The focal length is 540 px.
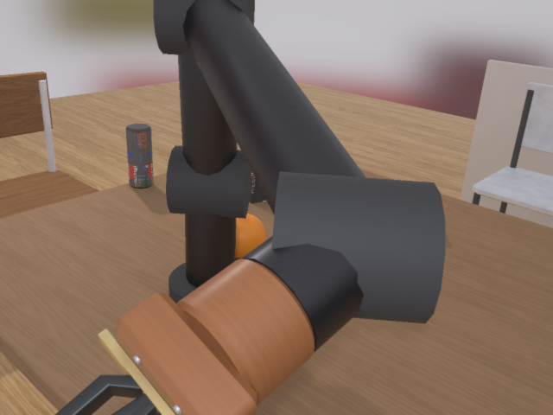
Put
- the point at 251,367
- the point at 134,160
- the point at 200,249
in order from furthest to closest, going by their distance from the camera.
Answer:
the point at 134,160, the point at 200,249, the point at 251,367

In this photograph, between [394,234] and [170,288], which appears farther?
[170,288]

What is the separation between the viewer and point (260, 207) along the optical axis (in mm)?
1133

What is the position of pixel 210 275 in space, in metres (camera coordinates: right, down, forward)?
(-0.092, 0.095, 0.761)

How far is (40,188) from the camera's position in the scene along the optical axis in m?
2.014

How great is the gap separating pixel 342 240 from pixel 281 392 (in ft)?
1.237

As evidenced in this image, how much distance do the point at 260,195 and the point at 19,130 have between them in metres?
1.318

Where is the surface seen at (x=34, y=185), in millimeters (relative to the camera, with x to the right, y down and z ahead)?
(-908, -83, 2041)

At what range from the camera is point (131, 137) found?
3.745ft

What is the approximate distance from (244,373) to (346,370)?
1.413ft

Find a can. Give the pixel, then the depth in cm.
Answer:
(139,156), 115.7 cm

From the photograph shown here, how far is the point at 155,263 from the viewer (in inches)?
35.37

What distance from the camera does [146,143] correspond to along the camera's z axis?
3.788 ft

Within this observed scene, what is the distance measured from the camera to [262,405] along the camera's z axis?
0.618m

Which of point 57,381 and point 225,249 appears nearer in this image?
point 57,381

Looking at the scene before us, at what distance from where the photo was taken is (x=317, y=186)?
33.8cm

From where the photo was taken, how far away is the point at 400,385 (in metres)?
0.660

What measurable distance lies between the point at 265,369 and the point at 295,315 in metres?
0.033
